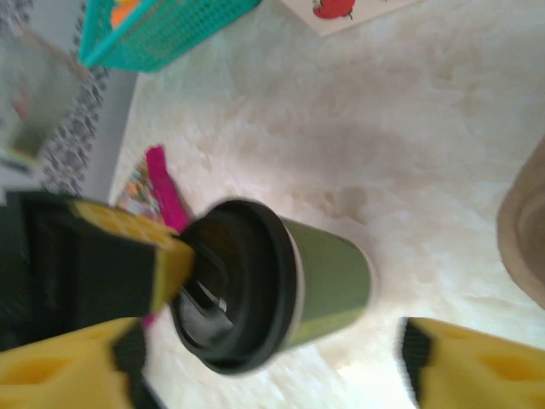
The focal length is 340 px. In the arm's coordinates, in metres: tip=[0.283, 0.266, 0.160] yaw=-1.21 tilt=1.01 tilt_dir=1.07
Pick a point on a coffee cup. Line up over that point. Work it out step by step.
Coffee cup: at (332, 286)
Where the gripper would land: (455, 312)
Error right in the image ≈ -0.036 m
Error up in the image ≈ 0.015 m
Image right, in the arm's axes = (cos(yaw), sin(yaw)) = (cos(-1.21), sin(-1.21)) = (0.353, -0.936)
Image up, in the arm's axes = (-sin(yaw), cos(yaw)) = (0.936, 0.353)
Move = error right × image right + error up × image up = -0.036 × (0.353, -0.936) + 0.015 × (0.936, 0.353) = (0.001, 0.039) m
New position = tip + move = (0.283, 0.266) + (0.001, 0.039) = (0.284, 0.305) m
Length of the move = √(0.001² + 0.039²) = 0.039 m
Lined up before the move (within 0.02 m)? 0.039 ≥ 0.02, so no
